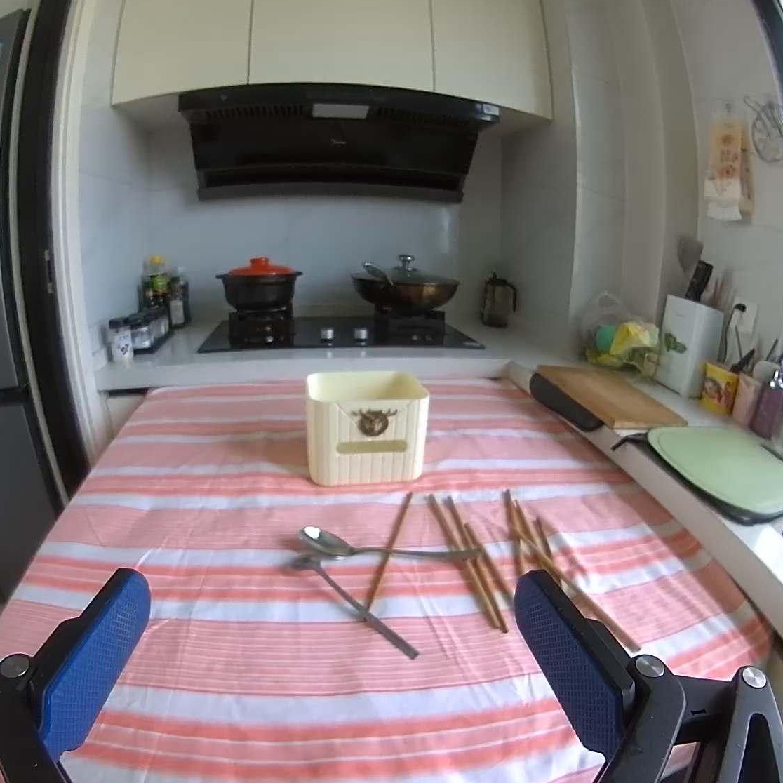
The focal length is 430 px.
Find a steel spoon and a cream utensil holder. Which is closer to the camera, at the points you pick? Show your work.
Steel spoon: pixel (313, 537), depth ~ 47.1 cm
Cream utensil holder: pixel (367, 419), depth ~ 55.8 cm
Compare the depths: 47.1 < 55.8
Closer: steel spoon
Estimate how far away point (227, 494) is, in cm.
57.3
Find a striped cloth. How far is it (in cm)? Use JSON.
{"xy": [262, 730], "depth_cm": 27.7}
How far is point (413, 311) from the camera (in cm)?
116.4
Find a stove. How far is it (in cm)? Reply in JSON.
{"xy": [247, 331], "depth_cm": 115.7}
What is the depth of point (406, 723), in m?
0.282
